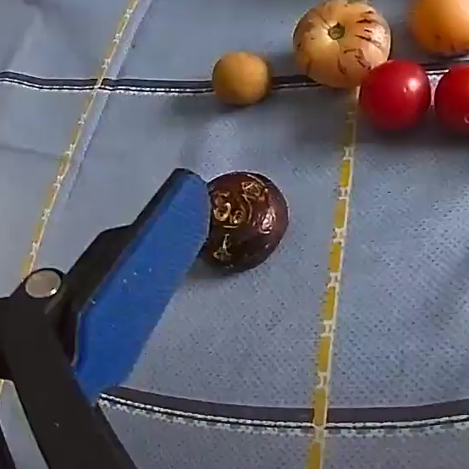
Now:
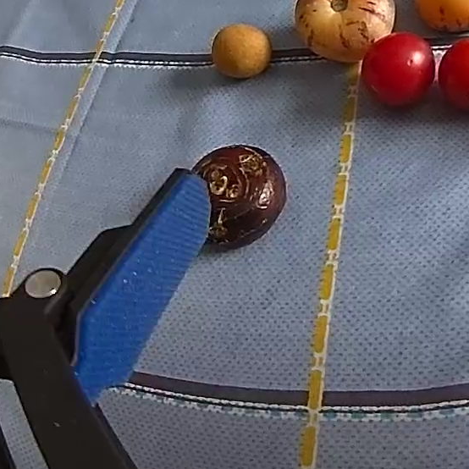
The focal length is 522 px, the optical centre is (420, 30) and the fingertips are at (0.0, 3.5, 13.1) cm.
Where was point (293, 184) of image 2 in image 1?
[294, 209]
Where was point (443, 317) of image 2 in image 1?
[442, 336]
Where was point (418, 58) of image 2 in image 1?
[414, 85]
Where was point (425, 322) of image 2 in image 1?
[425, 341]
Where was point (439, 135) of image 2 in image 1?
[436, 159]
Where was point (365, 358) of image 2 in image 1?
[367, 376]
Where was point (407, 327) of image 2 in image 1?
[408, 345]
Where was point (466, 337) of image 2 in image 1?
[464, 354]
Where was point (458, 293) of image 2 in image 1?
[456, 312]
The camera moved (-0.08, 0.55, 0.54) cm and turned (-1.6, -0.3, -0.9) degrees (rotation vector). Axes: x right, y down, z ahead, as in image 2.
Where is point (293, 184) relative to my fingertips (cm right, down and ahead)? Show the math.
Match in image 1: (294, 209)
Lens distortion: too large to triangulate
Depth ≈ 20.2 cm
Right of the camera ≈ -5.2 cm
Down from the camera ≈ 6.3 cm
From the fingertips = (right, down, depth) − fingertips = (-5.2, 6.3, 20.2) − (0.0, 3.5, 13.1) = (-5.2, 2.8, 7.1) cm
Between the fingers? no
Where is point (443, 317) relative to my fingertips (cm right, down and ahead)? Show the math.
Match in image 1: (442, 336)
Lens distortion: too large to triangulate
Depth ≈ 15.5 cm
Right of the camera ≈ 0.7 cm
Down from the camera ≈ 9.6 cm
From the fingertips = (right, down, depth) − fingertips = (0.7, 9.6, 15.5) − (0.0, 3.5, 13.1) = (0.7, 6.1, 2.4) cm
Between the fingers? no
